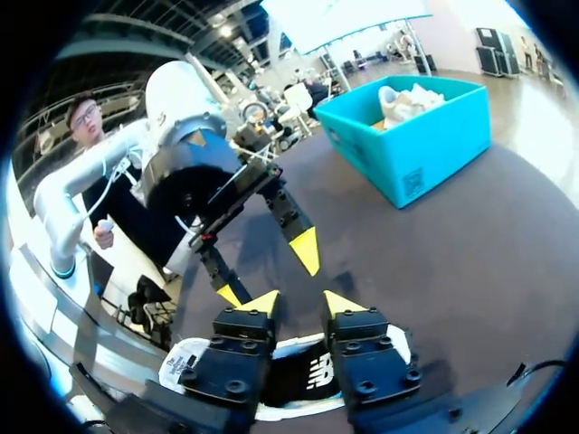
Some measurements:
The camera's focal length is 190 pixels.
**Question:** Estimate the distance between the camera and point (415,132).
**Answer:** 21 centimetres

**Question:** If I'm looking through this camera, how far away is point (418,176)?
**Answer:** 25 centimetres

**Question:** Looking at this photo, is point (345,64) or point (298,111) farther from where the picture was taken?
**Answer:** point (345,64)

**Question:** Relative to point (456,152), how far back does point (141,270) sit?
**Answer:** 181 centimetres

**Question:** How far is point (345,64) to point (418,176)?
**Answer:** 665 centimetres

**Question:** Compute the depth of point (162,328) in camera coordinates.
**Answer:** 150 centimetres

